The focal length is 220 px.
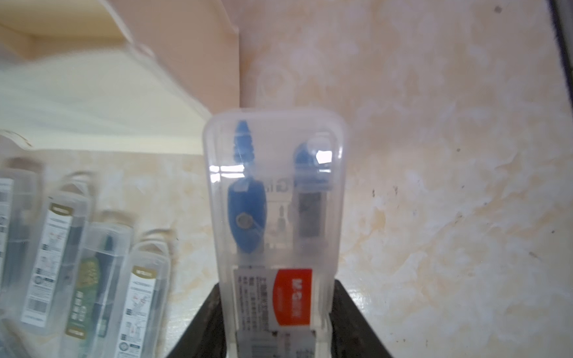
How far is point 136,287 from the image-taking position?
8.31 inches

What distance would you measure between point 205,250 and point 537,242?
0.330 meters

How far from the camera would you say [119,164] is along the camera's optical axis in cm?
23.0

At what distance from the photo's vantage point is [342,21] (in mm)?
230

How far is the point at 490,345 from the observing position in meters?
0.226

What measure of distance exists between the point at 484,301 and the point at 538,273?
0.190 ft

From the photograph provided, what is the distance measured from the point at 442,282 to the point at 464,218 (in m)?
0.063

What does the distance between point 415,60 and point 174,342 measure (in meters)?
0.369

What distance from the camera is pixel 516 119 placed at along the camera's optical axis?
0.229m

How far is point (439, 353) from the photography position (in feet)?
0.739

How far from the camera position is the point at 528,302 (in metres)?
0.226

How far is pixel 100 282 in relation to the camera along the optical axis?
211 mm

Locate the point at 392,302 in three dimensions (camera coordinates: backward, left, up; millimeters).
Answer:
(-226, -105, -113)

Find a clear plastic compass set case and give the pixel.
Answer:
(276, 201)

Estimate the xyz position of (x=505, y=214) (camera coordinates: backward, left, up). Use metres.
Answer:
(-0.227, -0.217, -0.033)
